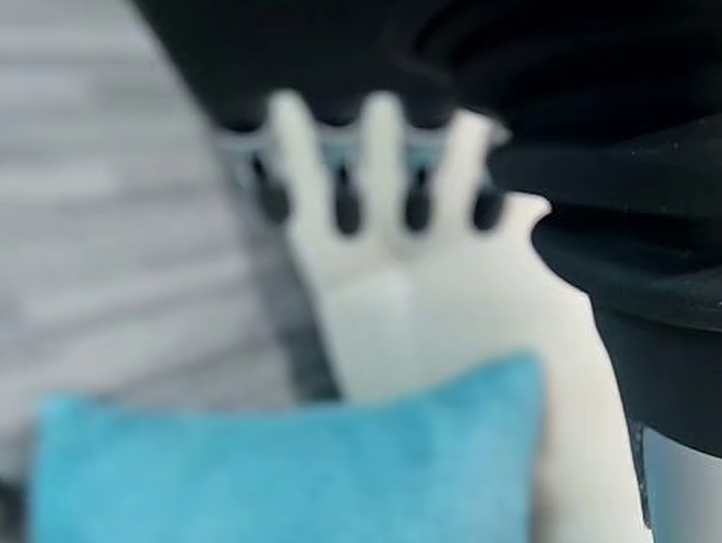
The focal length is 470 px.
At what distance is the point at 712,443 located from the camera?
0.280 feet

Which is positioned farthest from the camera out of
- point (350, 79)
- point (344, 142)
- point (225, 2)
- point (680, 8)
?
point (344, 142)

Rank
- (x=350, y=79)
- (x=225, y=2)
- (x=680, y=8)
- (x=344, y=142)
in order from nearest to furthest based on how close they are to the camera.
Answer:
(x=680, y=8)
(x=225, y=2)
(x=350, y=79)
(x=344, y=142)

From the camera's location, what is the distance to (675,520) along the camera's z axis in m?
0.097

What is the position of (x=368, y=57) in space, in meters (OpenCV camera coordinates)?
(0.002, -0.046, 0.107)

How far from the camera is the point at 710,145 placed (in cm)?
5.8

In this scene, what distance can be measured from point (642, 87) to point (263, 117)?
0.085 meters

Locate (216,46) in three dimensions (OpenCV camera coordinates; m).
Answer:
(-0.026, -0.041, 0.093)

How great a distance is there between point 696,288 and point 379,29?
0.066 metres

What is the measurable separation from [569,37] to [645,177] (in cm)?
2.1

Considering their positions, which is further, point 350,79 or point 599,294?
point 350,79

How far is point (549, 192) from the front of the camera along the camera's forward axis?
0.079 m

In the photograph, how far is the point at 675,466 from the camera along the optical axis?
94 millimetres

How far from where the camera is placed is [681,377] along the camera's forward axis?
84 mm

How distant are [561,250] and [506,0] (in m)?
0.042

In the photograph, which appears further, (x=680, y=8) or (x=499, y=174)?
(x=499, y=174)

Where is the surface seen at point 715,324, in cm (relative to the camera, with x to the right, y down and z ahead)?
(5.5, 0.8, 7.0)

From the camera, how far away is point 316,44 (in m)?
0.103

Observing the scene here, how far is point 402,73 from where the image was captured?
0.119 m

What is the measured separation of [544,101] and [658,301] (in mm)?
36

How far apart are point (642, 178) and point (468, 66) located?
0.032 meters

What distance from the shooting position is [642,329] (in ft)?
0.282
